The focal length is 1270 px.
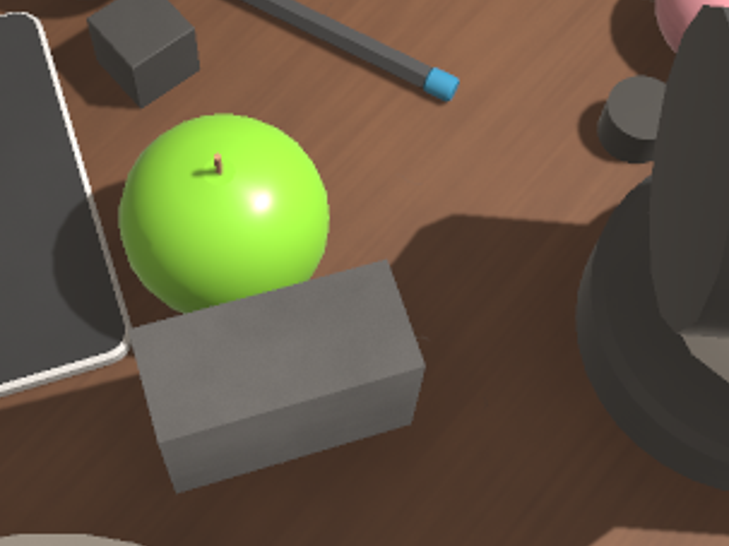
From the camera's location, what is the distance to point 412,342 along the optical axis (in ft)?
1.344

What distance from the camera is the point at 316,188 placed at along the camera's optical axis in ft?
1.450

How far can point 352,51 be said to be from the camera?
20.47 inches

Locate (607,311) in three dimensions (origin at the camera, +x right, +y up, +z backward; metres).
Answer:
(0.085, -0.014, -0.445)

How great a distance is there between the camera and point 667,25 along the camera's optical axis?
506 millimetres

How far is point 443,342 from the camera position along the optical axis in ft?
1.558

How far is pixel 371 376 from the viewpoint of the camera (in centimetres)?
40.4

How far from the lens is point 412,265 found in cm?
48.8

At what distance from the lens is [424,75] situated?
51.2 centimetres

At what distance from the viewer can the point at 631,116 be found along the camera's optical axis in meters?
0.497
